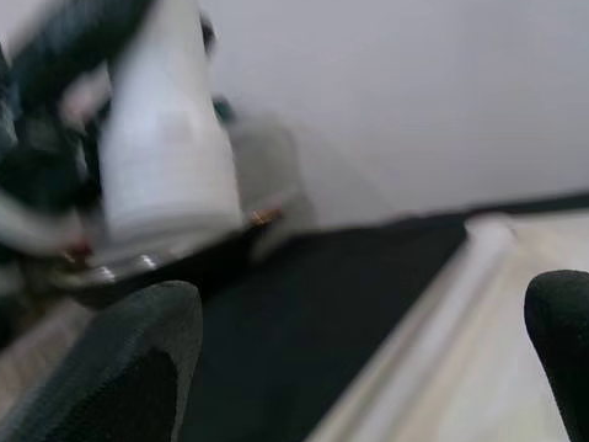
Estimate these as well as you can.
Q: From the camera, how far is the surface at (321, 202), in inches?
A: 32.8 in.
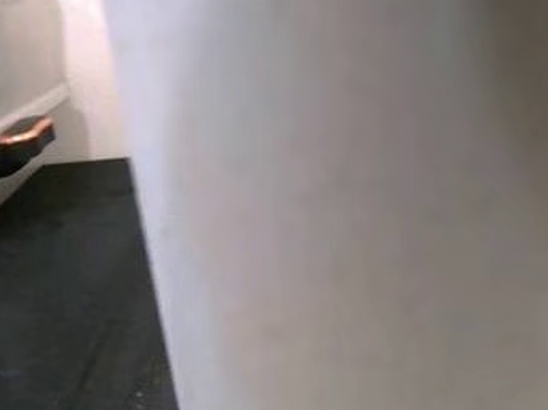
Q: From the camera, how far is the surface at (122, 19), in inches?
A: 2.0 in.
